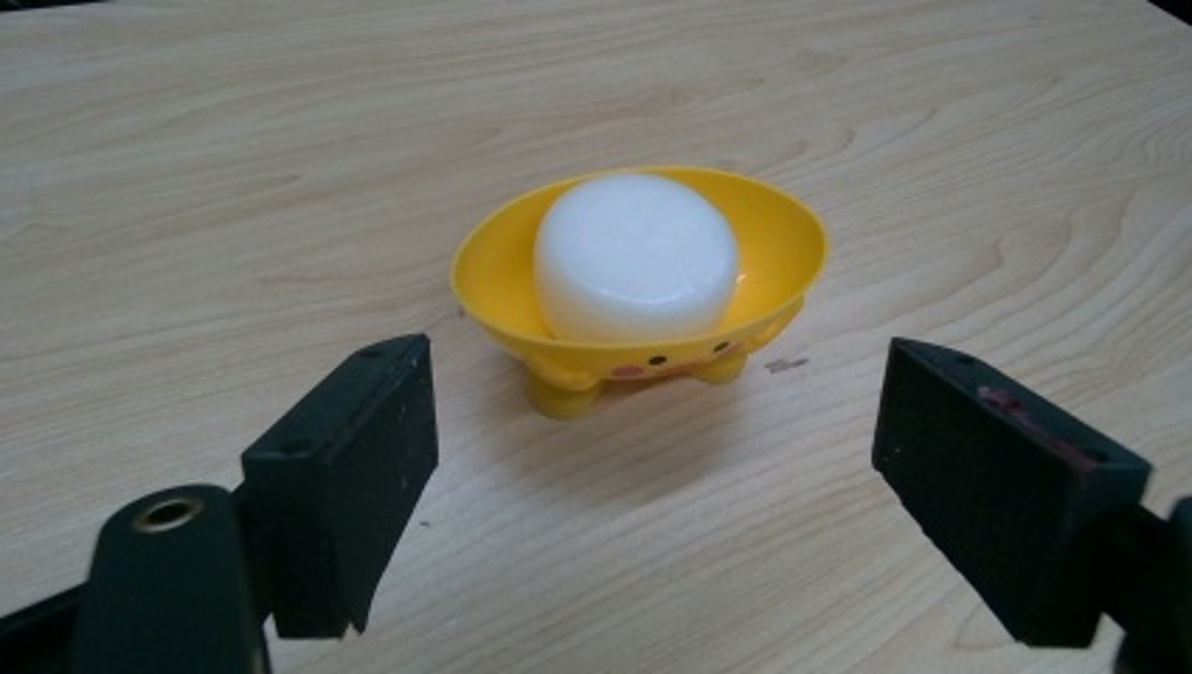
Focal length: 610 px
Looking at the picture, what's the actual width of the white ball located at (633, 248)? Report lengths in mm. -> 62 mm
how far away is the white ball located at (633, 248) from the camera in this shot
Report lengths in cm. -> 18.6 cm
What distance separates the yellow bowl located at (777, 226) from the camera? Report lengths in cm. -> 22.1 cm
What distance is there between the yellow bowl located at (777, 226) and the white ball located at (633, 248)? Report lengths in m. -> 0.066 m
